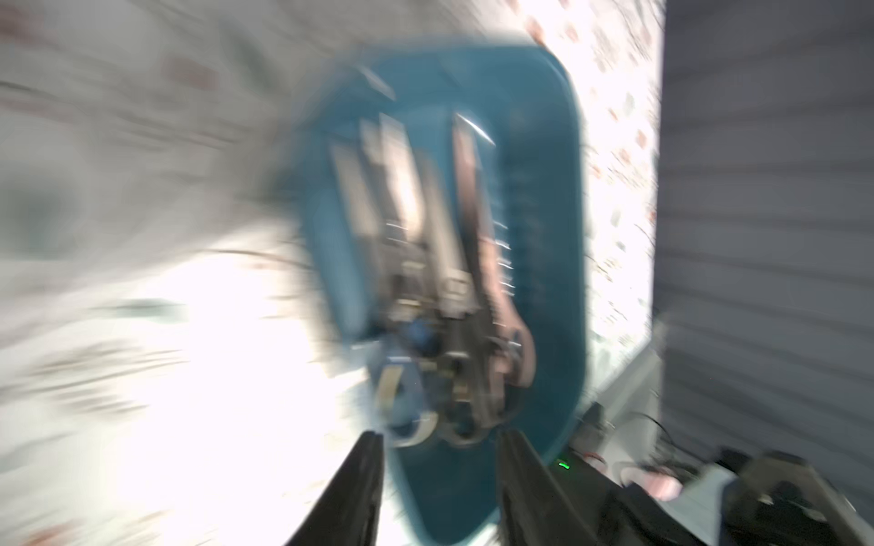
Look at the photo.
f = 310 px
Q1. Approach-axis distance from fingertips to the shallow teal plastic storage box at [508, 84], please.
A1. 139 millimeters

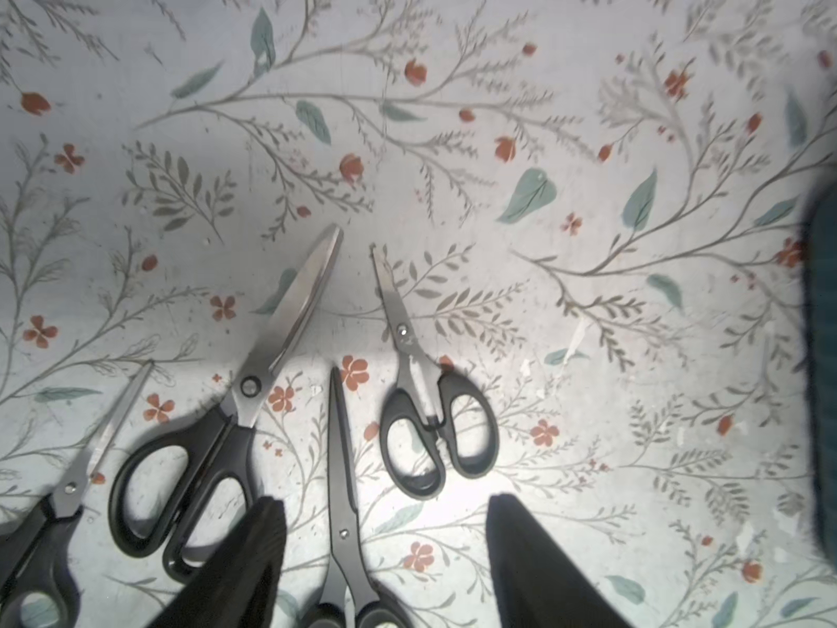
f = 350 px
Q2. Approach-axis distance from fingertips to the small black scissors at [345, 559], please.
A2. 42 millimeters

